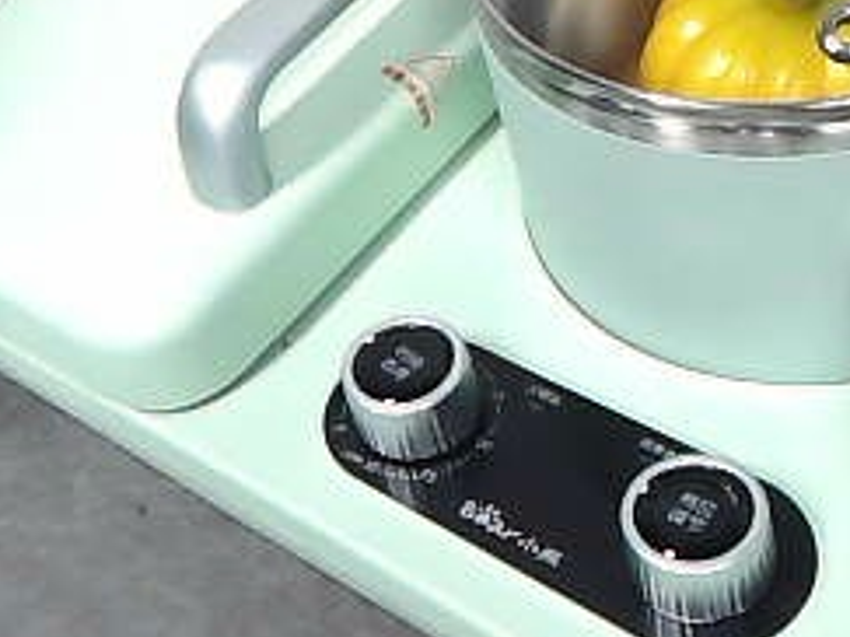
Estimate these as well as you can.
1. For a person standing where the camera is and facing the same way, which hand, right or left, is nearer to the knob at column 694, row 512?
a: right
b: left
a
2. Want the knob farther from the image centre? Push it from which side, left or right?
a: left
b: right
a
